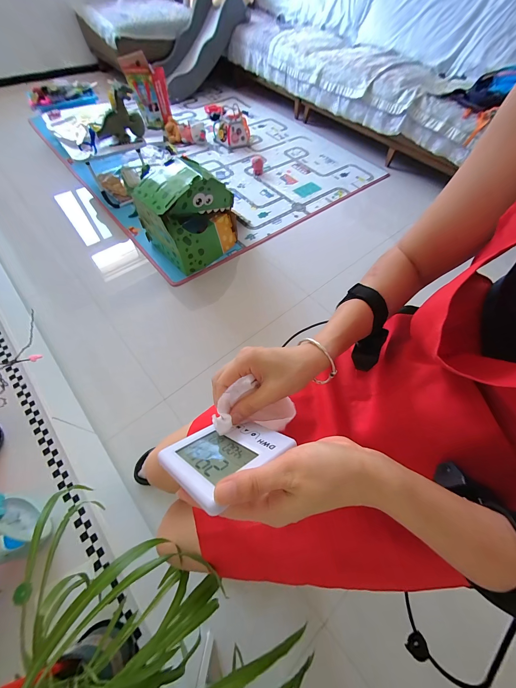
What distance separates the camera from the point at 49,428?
0.634m

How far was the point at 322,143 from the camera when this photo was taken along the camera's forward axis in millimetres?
2277

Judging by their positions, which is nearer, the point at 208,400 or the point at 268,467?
the point at 268,467

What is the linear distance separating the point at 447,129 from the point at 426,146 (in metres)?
0.161

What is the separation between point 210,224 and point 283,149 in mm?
1499

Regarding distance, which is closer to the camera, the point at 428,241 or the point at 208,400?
the point at 428,241

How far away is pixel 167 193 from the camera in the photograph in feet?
3.604

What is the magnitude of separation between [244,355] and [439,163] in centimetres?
262.4

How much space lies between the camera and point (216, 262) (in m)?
1.451

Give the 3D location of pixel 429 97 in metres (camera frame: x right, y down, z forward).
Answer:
(1.228, -1.764, 1.759)

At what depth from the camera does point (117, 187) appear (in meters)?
1.647

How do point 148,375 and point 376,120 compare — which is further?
point 376,120

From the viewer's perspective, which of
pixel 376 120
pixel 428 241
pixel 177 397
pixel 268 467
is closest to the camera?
pixel 268 467

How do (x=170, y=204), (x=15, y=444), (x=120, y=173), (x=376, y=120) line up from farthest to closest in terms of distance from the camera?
(x=376, y=120), (x=120, y=173), (x=170, y=204), (x=15, y=444)

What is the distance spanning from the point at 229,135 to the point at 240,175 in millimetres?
375

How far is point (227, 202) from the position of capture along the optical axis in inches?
53.10

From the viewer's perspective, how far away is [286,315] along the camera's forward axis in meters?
1.247

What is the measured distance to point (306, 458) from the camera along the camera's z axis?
0.554 feet

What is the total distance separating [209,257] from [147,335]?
1.821 feet

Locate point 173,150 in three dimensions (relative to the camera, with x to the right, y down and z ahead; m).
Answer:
(-0.680, -1.550, 1.967)

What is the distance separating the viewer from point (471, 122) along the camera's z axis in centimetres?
163.8

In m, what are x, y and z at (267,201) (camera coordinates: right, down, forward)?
(0.072, -1.063, 1.829)

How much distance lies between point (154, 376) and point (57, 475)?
0.569m
